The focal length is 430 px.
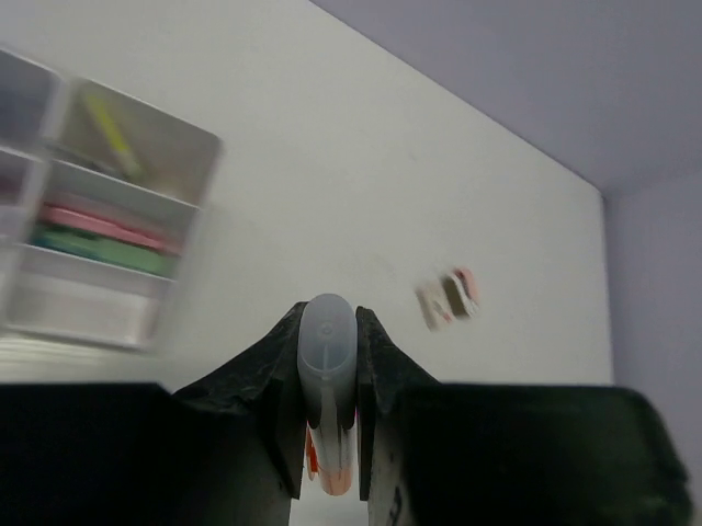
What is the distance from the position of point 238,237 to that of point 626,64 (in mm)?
568

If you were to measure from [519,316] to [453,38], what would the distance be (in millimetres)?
414

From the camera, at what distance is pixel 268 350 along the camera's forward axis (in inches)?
3.92

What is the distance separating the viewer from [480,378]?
1.944 ft

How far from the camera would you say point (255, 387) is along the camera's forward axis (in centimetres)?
7.7

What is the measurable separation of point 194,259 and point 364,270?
7.64 inches

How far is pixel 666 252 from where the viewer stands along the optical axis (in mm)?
812

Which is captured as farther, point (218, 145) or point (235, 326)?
point (235, 326)

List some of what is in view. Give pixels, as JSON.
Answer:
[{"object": "orange-tipped marker", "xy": [328, 378]}]

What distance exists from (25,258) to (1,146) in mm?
98

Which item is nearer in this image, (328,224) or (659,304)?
(328,224)

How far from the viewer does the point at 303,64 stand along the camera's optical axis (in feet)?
1.689

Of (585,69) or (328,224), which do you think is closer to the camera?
(328,224)

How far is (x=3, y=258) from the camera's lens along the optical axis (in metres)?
0.248

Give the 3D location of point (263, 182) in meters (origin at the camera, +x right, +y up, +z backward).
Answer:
(-0.092, 0.090, -0.457)

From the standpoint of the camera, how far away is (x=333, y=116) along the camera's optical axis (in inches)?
20.74

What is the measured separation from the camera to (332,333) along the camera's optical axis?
0.108m

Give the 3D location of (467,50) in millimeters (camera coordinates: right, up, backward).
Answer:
(162, 300, -594)
